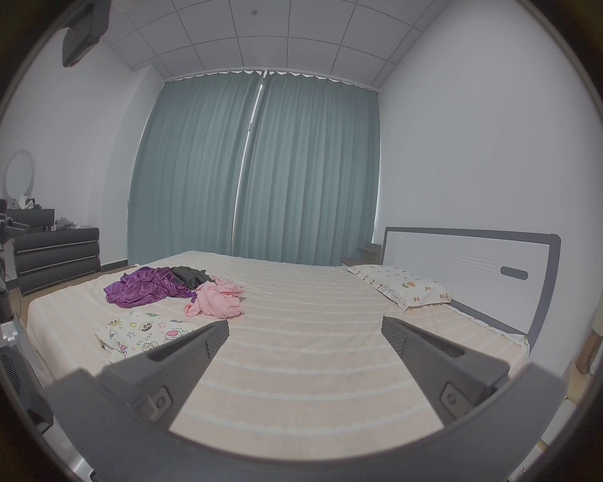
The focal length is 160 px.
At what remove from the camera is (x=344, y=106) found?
67.45 inches

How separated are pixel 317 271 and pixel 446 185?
1163 millimetres

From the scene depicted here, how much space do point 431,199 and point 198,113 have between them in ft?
8.975

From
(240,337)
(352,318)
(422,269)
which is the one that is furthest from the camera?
(422,269)

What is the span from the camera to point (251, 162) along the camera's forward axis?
5.544ft

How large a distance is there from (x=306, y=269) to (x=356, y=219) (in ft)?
3.083

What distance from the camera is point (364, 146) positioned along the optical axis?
1.781 m

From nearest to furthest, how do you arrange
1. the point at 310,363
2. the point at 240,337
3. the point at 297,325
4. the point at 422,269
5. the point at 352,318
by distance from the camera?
the point at 310,363 < the point at 240,337 < the point at 297,325 < the point at 352,318 < the point at 422,269

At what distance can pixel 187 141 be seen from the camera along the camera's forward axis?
1575 millimetres

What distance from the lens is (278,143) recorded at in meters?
1.694

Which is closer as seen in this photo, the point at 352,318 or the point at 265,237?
the point at 352,318

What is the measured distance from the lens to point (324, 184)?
1787 millimetres

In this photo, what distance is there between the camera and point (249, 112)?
160.5cm

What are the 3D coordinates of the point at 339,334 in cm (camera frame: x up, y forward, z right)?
(-31.0, 49.1, 12.7)

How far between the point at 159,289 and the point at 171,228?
1579 mm

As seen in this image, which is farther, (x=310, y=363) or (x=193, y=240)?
(x=193, y=240)

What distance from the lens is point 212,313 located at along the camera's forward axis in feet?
1.640

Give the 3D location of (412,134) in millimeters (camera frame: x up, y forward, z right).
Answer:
(1016, 1176, 1049)

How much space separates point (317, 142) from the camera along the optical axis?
1732 millimetres

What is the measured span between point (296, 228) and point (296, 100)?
1643 mm

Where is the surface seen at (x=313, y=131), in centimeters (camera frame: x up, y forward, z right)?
(131.3, 171.5, 15.0)

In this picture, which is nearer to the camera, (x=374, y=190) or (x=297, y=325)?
(x=297, y=325)

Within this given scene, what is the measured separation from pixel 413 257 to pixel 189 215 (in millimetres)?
2331
